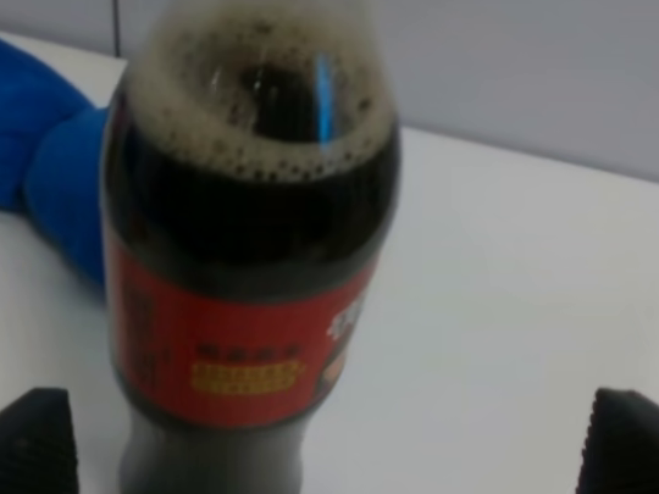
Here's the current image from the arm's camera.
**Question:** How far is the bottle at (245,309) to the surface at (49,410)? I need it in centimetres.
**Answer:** 4.2 centimetres

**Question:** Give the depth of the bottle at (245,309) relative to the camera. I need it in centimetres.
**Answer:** 13.9 centimetres

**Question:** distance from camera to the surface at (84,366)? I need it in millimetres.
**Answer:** 313 millimetres

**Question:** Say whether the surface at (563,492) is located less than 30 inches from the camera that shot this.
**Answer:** Yes

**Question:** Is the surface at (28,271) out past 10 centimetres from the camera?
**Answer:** Yes

